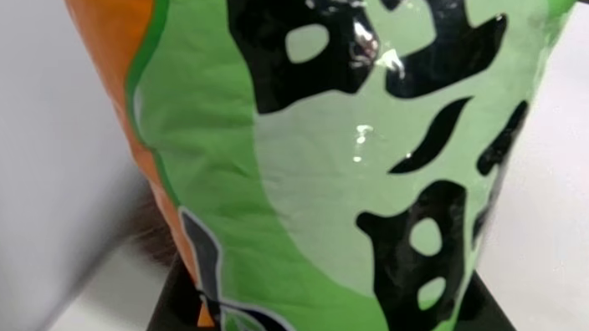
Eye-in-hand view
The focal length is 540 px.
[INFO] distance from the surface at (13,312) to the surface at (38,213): 0.07 m
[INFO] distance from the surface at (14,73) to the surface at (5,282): 0.14 m
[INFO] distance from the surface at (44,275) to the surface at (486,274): 0.34 m
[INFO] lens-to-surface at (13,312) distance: 0.36 m
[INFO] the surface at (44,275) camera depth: 0.38 m
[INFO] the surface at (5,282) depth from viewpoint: 0.34 m
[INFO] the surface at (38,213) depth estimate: 0.36 m
